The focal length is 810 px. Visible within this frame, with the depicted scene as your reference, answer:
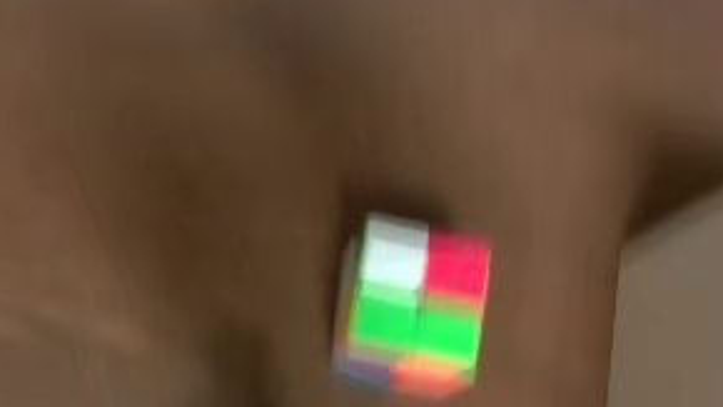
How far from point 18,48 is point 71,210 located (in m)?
0.086

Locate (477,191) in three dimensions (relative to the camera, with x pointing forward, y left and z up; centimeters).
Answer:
(38.8, -5.2, 0.5)

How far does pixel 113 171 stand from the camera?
35.9 centimetres

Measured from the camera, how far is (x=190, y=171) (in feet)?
1.201

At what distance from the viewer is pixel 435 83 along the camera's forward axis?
0.403 metres

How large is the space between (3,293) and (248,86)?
0.484ft

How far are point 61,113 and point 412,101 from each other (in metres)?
0.166

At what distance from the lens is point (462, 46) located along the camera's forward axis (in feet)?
1.355

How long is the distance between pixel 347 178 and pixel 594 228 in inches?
4.56

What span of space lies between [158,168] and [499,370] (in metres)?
0.176

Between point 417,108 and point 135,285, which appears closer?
point 135,285

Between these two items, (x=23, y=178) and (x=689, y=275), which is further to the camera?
(x=23, y=178)

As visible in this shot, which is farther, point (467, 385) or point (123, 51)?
point (123, 51)

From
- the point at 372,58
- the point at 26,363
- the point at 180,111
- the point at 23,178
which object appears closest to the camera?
the point at 26,363

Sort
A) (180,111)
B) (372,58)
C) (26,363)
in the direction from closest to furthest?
(26,363), (180,111), (372,58)

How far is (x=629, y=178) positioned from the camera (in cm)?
40.4

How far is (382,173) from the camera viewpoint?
383 millimetres

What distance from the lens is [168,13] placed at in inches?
15.37

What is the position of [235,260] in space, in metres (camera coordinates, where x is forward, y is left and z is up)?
(0.356, 0.057, -0.025)

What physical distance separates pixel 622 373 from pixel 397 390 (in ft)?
0.312

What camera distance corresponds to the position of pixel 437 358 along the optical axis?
308 mm

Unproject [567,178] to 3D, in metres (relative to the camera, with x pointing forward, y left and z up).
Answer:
(0.399, -0.094, 0.011)

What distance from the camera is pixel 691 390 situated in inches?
11.93
